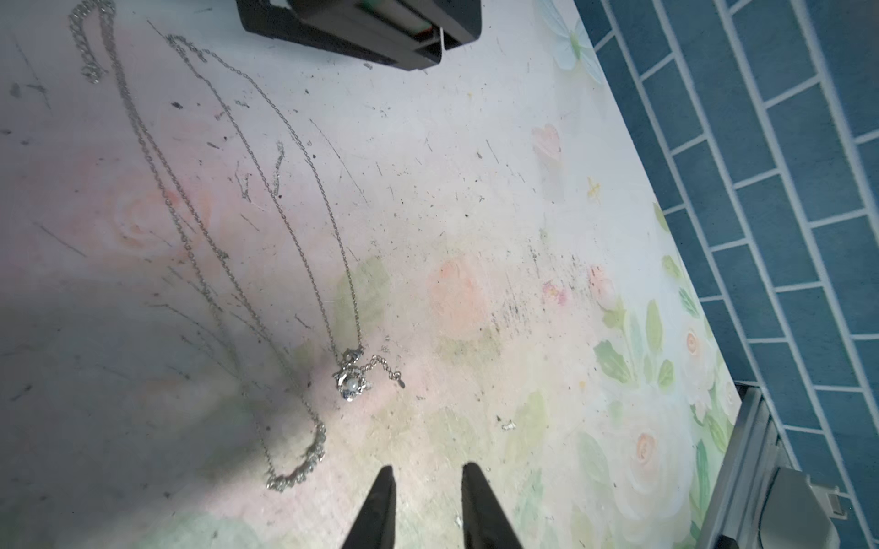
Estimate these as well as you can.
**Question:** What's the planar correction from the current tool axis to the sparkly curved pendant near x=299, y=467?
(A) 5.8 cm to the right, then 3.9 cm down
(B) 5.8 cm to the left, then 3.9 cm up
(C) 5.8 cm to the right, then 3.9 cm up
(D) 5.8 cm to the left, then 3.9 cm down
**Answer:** D

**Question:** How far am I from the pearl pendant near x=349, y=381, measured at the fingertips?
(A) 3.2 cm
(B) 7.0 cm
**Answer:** B

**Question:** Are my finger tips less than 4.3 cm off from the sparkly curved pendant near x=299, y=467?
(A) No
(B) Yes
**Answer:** A

